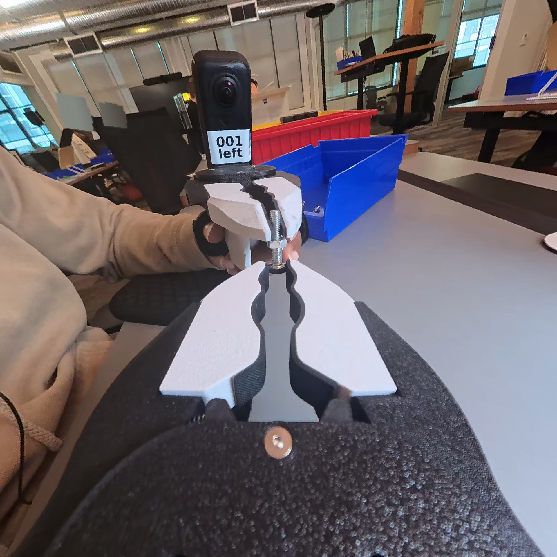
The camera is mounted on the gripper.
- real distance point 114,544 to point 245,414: 162 millimeters
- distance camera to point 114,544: 37 millimeters
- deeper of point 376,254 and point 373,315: Point 376,254
